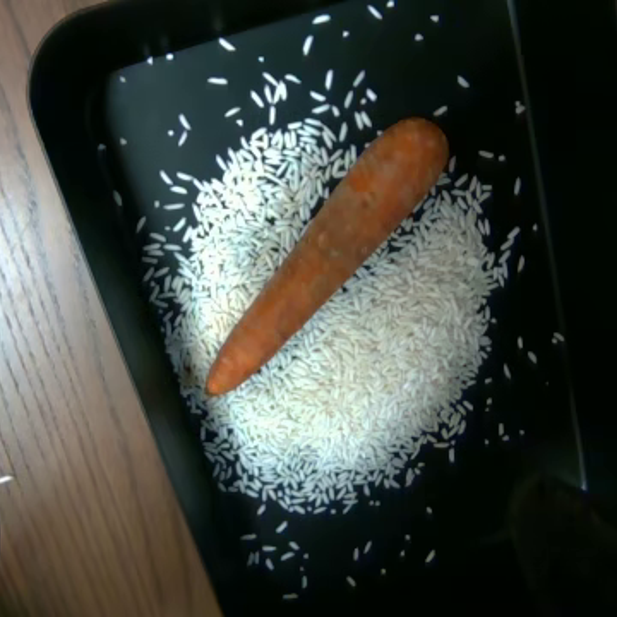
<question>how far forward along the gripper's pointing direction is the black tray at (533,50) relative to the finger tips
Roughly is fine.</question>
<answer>approximately 16 cm</answer>
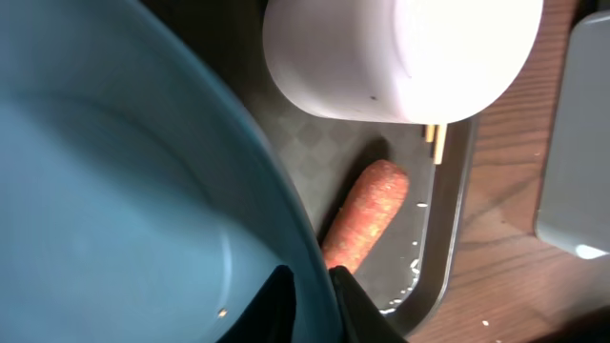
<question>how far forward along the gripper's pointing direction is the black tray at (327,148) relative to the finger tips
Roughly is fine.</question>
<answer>approximately 9 cm</answer>
